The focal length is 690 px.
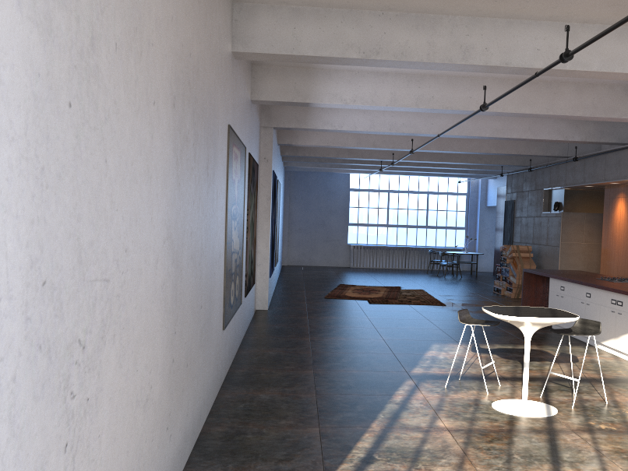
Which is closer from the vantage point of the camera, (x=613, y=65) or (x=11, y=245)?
(x=11, y=245)

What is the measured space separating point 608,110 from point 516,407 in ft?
18.9

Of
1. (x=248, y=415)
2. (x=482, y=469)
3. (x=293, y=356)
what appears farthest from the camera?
(x=293, y=356)

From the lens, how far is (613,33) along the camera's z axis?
24.1 ft

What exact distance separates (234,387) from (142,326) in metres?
3.90

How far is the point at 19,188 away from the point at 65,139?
386mm

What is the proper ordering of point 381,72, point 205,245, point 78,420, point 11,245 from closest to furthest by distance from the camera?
point 11,245, point 78,420, point 205,245, point 381,72

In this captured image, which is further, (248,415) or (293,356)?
(293,356)

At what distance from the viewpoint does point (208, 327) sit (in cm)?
596

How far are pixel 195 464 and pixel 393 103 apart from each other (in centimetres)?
674

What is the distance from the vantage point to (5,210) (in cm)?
178

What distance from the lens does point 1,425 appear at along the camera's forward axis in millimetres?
1785

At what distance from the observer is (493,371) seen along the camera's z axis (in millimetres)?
8176

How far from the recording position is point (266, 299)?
43.4 ft

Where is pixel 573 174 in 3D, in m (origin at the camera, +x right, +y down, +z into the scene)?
(5.77, -1.35, 15.10)

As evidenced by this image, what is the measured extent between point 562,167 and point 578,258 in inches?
84.8

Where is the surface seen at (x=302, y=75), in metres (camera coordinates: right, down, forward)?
(-0.16, -2.33, 10.19)

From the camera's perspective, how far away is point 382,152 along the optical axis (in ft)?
61.8

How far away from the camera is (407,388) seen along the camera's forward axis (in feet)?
23.7

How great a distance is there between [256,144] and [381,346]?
430 centimetres

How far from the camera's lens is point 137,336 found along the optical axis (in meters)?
3.28

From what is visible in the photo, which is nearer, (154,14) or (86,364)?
(86,364)

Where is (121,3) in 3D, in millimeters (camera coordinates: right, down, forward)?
(-771, -929, 2845)
